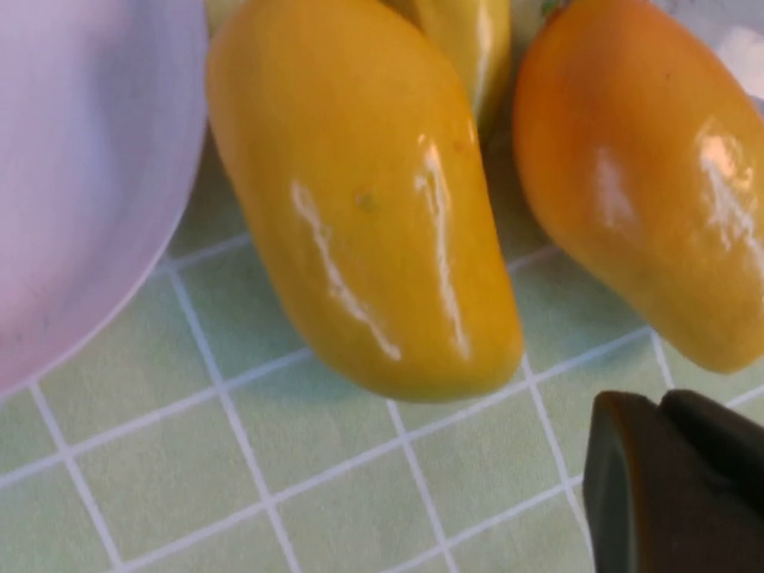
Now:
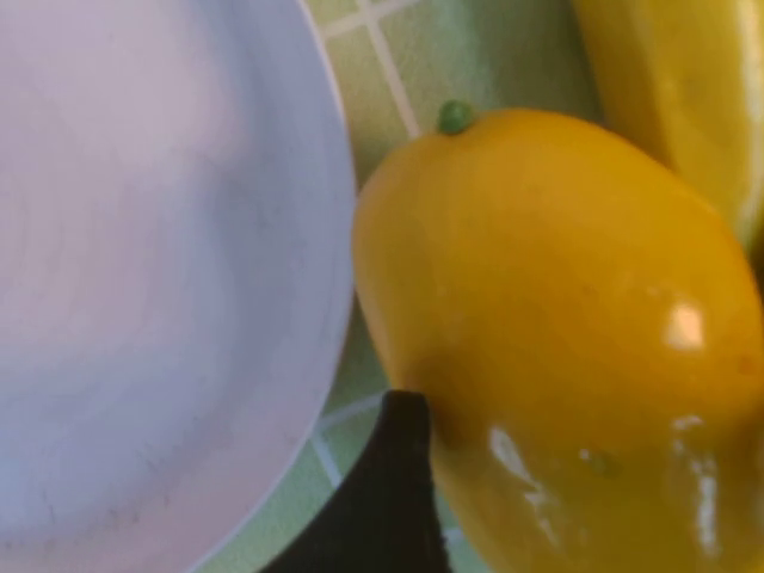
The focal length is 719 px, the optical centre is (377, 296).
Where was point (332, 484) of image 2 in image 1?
[187, 319]
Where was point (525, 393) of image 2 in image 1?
[315, 148]
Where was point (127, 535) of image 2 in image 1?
[9, 356]
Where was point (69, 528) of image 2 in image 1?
out of view
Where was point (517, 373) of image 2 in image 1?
[310, 136]
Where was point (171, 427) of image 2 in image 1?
[53, 259]
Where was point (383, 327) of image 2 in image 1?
[224, 135]
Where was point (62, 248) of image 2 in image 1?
out of view
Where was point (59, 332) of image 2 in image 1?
out of view
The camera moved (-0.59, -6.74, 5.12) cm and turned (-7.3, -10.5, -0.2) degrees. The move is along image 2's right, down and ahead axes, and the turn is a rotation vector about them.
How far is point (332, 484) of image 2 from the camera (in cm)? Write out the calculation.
Match in image 1: (187, 319)
Lens distortion: small
With the camera's turn undone = (187, 319) rotated by (7.3, 10.5, 0.2) degrees = (323, 227)
Shift in y = 227 - 484 = -257 px
Pixels from centre = 227 - 296 = -69 px
Depth = (focal length * move down - pixels from centre * move ahead) / shift = (719 * (-6.74) - (-69) * 5.12) / (-257) = (-4846.06 - (-353.28)) / (-257) = -4492.78 / (-257) = 17.5 cm
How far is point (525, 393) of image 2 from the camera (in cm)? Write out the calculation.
Match in image 1: (315, 148)
Lens distortion: small
With the camera's turn undone = (315, 148) rotated by (7.3, 10.5, 0.2) degrees = (448, 49)
Shift in y = 49 - 393 = -344 px
Pixels from centre = 49 - 296 = -247 px
Depth = (focal length * move down - pixels from centre * move ahead) / shift = (719 * (-6.74) - (-247) * 5.12) / (-344) = (-4846.06 - (-1264.64)) / (-344) = -3581.42 / (-344) = 10.4 cm
